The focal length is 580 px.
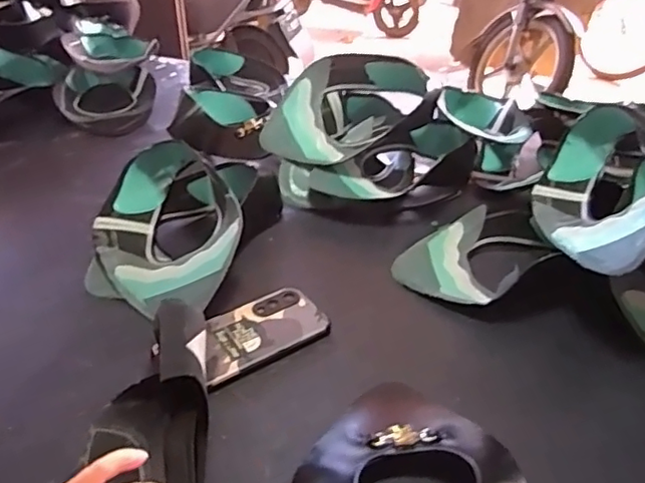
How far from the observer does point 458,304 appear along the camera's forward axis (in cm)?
61.9

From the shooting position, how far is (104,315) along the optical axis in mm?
605

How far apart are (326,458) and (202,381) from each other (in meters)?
0.12

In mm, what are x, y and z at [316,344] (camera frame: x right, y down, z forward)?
(-6, 102, 574)

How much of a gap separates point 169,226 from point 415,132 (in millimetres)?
376

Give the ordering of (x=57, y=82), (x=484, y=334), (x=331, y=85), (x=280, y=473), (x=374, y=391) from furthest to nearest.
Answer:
(x=57, y=82), (x=331, y=85), (x=484, y=334), (x=374, y=391), (x=280, y=473)

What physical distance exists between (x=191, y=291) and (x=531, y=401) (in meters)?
0.34

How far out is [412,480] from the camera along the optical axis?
0.46 metres

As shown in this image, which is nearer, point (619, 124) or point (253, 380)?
point (253, 380)

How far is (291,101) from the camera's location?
832 mm

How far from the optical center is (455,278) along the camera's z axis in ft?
2.16

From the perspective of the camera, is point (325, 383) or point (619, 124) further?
point (619, 124)

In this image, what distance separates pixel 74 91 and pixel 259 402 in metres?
0.79

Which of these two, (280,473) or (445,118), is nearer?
(280,473)

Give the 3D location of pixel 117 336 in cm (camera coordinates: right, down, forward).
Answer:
(-19.9, 9.3, 57.5)

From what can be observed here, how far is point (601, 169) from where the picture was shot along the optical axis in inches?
28.01

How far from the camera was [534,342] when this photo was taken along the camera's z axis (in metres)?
0.57

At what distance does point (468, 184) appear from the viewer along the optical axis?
33.48 inches

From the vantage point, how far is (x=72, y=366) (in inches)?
21.46

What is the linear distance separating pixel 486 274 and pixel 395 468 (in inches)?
12.16

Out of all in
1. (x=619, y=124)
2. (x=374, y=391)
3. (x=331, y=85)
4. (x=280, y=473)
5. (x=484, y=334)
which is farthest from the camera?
(x=331, y=85)

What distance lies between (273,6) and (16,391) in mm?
2422

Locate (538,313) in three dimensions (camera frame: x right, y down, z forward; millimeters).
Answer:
(238, 79, 632)
